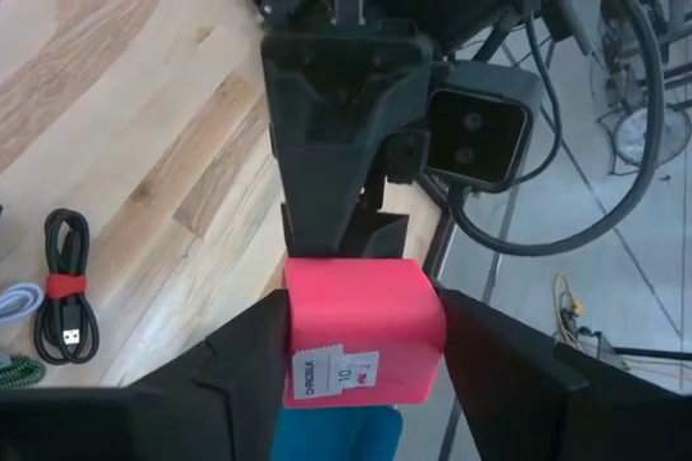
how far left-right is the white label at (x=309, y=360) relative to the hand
left 1.5 centimeters

